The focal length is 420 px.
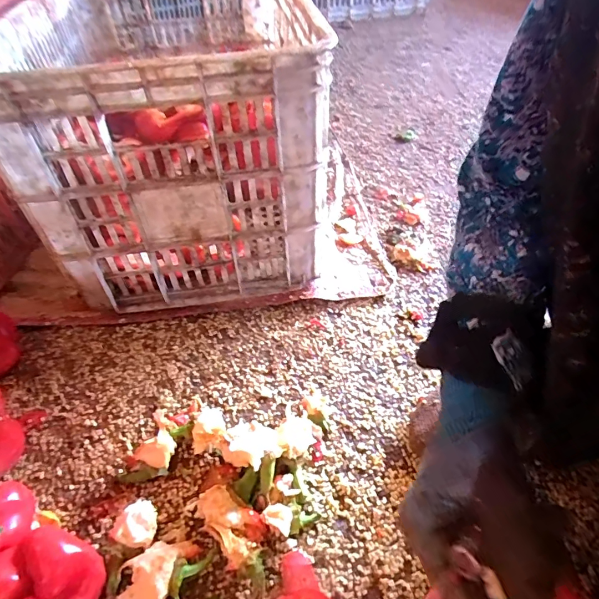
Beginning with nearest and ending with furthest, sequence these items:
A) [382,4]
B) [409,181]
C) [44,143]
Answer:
[44,143], [409,181], [382,4]

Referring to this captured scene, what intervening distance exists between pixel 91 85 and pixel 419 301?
450 millimetres

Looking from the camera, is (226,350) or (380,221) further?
(380,221)

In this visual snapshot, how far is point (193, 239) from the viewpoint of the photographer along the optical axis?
0.51m

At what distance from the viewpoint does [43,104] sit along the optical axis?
0.39 m

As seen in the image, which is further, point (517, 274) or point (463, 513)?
point (517, 274)

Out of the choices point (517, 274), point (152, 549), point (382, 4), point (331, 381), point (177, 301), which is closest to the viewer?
point (517, 274)

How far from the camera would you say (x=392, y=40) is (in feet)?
4.57

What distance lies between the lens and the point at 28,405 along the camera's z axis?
487 millimetres

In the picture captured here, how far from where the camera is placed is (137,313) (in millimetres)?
565

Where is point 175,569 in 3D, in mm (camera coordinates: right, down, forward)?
(-105, 230, 343)

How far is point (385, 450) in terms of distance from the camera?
444 millimetres

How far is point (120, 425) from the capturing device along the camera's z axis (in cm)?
46.8

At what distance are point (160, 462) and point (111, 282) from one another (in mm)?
244

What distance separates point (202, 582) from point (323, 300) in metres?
0.35

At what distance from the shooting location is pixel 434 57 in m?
1.25

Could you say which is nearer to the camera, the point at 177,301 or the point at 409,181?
the point at 177,301

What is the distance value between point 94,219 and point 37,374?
21.1cm

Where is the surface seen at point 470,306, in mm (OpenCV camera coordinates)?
(131, 7, 325)

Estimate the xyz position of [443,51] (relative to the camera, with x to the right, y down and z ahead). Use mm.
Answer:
(421, -715, 1288)

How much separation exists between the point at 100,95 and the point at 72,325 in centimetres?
31.3

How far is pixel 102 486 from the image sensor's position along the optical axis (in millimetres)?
420

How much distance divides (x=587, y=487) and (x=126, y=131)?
0.69 metres
